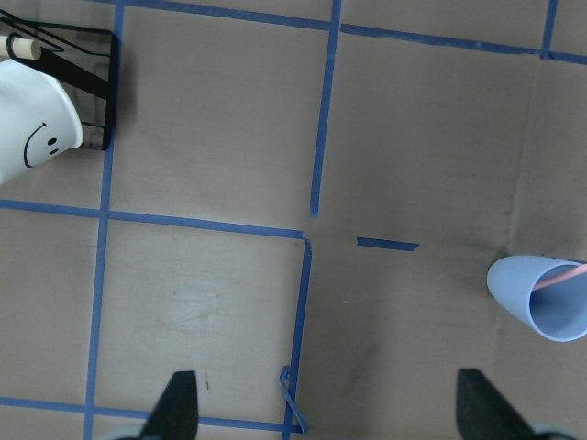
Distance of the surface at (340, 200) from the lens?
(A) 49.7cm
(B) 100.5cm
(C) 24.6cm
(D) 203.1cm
A
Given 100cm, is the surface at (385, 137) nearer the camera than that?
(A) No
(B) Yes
B
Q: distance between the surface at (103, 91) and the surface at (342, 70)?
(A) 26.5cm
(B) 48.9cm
A
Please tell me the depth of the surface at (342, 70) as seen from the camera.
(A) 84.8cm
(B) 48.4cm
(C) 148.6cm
B
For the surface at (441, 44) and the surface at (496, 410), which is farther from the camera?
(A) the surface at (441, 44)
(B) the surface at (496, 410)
A
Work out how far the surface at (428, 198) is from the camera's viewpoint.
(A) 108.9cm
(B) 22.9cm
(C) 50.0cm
C
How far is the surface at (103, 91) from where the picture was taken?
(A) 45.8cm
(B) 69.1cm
A
